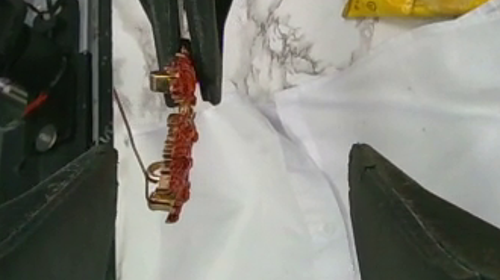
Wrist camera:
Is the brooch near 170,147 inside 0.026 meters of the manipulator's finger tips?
Yes
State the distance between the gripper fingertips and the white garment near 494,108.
About 0.310 meters
